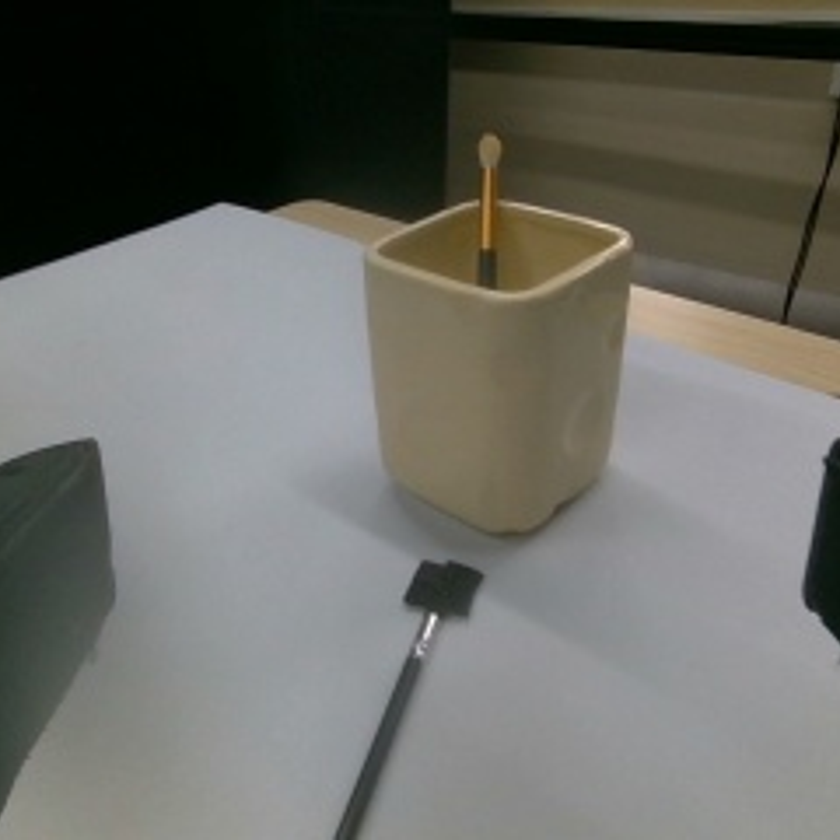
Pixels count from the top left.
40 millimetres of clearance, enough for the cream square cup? No.
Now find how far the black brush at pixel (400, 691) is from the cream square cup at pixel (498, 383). It comes to 109 millimetres.
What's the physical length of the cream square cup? Roughly 135 millimetres.
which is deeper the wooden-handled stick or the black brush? The wooden-handled stick sits farther back.
